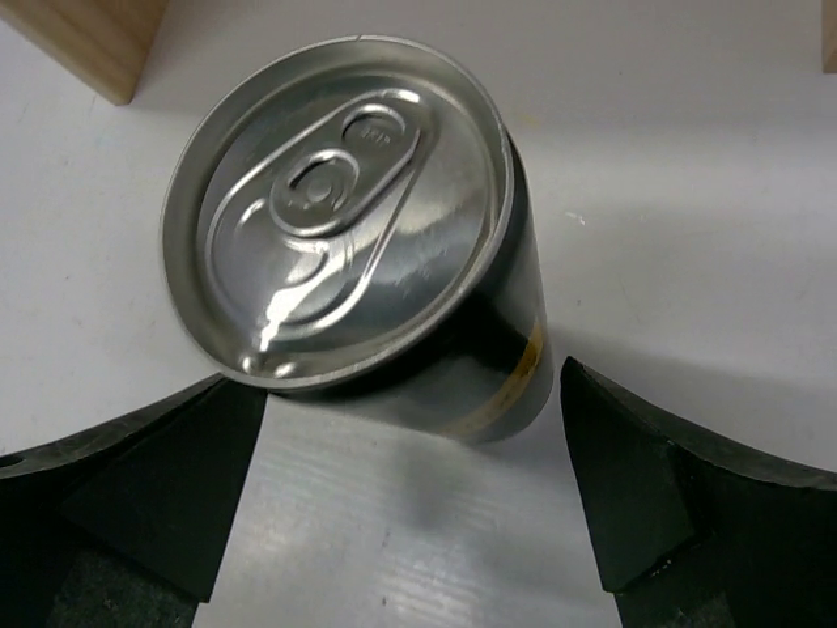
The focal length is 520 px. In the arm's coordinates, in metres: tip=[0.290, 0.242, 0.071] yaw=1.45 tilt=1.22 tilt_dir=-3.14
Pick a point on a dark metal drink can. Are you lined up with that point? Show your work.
Dark metal drink can: pixel (353, 223)
Spot straight below the gripper: (410, 375)
Error right in the image ≈ 0.023 m, after correcting for the viewing angle (in raw pixels, the point is left of the landing spot)
Error up in the image ≈ 0.003 m
Image right, in the arm's axes = (cos(yaw), sin(yaw)) = (cos(1.45), sin(1.45)) = (0.121, 0.993)
Image up, in the arm's axes = (-sin(yaw), cos(yaw)) = (-0.993, 0.121)
Move = error right · image right + error up · image up = 0.023 · (0.121, 0.993) + 0.003 · (-0.993, 0.121) = (0.000, 0.023) m
Goal = tip + move = (0.290, 0.242) + (0.000, 0.023) = (0.290, 0.265) m
Distance to move = √(0.000² + 0.023²) = 0.023 m
Lined up (within 0.02 m)? 0.023 ≥ 0.02, so no
